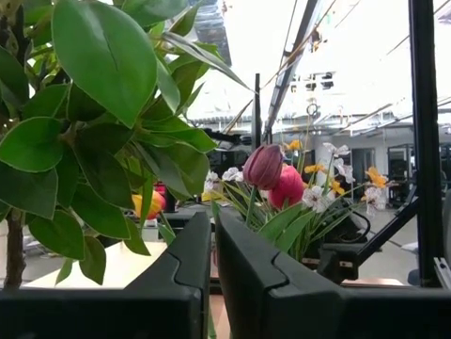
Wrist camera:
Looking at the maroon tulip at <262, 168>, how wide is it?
About 3.7 cm

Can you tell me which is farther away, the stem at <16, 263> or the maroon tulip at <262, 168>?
The maroon tulip

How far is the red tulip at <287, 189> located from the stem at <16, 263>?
About 25.6 cm

